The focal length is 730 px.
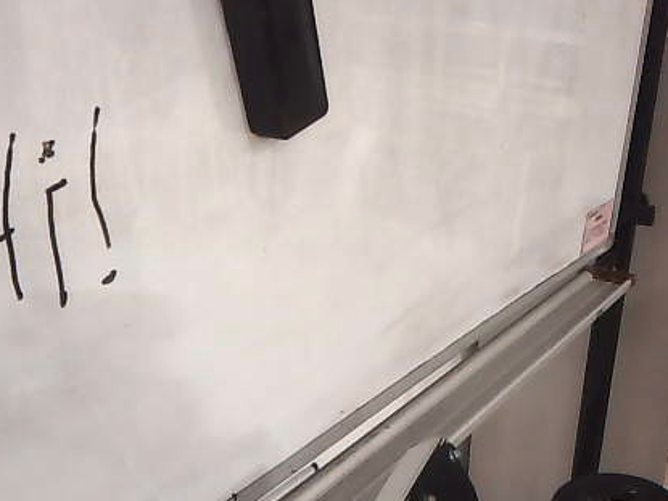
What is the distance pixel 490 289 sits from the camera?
2.739 ft

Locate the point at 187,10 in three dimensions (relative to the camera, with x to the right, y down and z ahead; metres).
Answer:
(-0.079, -0.129, 0.405)

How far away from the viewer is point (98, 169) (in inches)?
14.93

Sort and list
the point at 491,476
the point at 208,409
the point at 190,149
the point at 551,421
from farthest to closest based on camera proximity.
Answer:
the point at 491,476
the point at 551,421
the point at 208,409
the point at 190,149

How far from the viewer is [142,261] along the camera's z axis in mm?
416

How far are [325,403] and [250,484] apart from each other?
9.7 centimetres

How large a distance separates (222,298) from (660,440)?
100.8 centimetres

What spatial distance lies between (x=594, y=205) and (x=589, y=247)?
6.4 centimetres

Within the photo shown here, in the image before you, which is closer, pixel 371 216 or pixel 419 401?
pixel 371 216

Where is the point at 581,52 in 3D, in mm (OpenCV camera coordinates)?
(293, -234, 887)

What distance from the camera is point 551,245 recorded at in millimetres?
969

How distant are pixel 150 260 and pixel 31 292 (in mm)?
75

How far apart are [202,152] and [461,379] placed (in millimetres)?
447

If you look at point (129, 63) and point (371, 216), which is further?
point (371, 216)

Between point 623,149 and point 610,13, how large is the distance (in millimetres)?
238

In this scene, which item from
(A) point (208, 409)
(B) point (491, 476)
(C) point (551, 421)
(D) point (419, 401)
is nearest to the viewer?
(A) point (208, 409)

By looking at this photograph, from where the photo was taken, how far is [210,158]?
1.446 ft

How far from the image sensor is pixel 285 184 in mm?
502

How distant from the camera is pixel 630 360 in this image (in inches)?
47.26

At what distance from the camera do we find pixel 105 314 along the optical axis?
1.323 feet

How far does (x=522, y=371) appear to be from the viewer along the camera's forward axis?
2.616 feet

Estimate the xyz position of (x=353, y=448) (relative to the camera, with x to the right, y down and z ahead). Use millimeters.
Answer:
(17, 179, 650)

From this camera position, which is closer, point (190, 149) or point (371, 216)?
point (190, 149)
